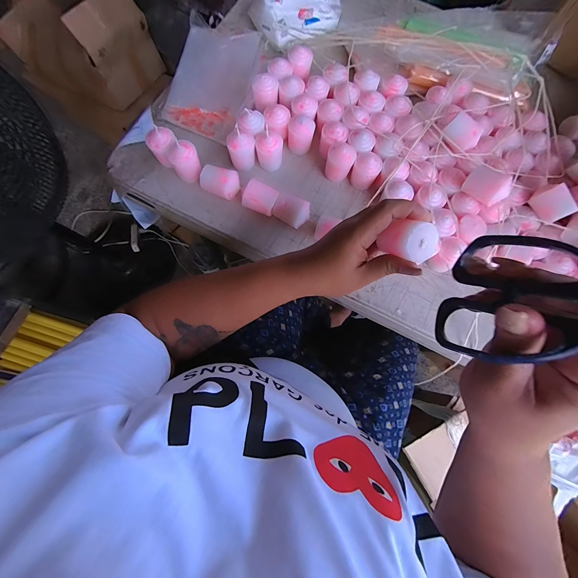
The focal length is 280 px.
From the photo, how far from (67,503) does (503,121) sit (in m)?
0.608

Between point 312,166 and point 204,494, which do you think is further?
point 312,166

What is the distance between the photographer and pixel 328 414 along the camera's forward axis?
26.8 centimetres

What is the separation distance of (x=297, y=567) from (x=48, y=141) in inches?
31.92

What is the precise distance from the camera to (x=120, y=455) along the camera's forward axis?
0.504ft

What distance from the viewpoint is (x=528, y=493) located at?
0.605ft

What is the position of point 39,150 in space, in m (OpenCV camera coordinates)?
(-0.507, -0.282, 0.559)

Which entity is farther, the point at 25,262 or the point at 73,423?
the point at 25,262

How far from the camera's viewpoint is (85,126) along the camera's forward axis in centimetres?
120.8

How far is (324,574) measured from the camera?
140 millimetres

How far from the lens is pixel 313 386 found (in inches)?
15.29

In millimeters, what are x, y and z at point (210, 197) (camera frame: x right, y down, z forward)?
(-111, -129, 388)

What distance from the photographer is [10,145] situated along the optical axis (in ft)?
1.613

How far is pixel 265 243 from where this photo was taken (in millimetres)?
383

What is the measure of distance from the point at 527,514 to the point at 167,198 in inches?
19.32

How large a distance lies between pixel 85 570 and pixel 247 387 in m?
0.132

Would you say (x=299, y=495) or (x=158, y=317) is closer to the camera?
(x=299, y=495)

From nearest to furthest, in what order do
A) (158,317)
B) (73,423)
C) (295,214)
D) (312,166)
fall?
(73,423) < (158,317) < (295,214) < (312,166)

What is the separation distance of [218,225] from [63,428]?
28.6 centimetres

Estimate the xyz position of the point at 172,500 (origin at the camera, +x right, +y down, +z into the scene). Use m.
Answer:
(-0.065, 0.118, 0.154)

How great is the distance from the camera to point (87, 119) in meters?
1.199

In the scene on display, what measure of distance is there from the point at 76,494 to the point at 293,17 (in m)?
0.650

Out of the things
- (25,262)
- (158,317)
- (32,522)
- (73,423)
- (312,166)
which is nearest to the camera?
(32,522)
